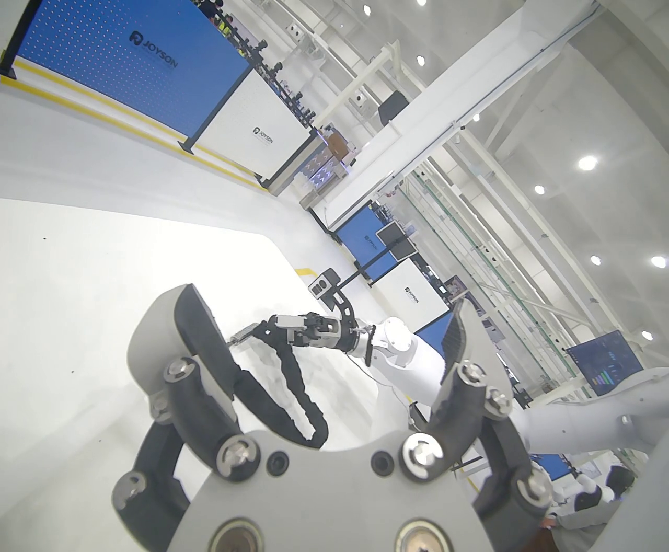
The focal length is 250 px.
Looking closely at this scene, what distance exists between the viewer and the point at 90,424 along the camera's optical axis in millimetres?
206

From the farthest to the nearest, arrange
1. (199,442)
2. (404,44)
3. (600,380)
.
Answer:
(404,44)
(600,380)
(199,442)

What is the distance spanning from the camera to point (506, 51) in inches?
105.72

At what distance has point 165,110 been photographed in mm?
2145

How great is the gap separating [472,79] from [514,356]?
4.799 m

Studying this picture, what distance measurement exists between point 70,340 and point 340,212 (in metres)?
4.514

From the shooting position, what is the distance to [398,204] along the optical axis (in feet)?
17.360

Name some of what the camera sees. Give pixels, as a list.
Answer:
- cable (297, 377)

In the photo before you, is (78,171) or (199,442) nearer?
(199,442)

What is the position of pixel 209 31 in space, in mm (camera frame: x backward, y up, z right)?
(-1809, 1997, -942)

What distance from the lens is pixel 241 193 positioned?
116.03 inches

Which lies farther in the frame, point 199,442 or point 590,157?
point 590,157

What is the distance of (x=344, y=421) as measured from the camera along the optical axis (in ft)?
1.690

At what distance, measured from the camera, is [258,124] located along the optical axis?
286.8 cm

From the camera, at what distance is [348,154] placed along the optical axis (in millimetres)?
4406

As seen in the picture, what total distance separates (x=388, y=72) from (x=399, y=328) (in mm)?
5727

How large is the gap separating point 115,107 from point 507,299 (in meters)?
6.300

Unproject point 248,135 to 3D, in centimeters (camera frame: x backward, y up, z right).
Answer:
(-292.1, 179.5, -97.1)
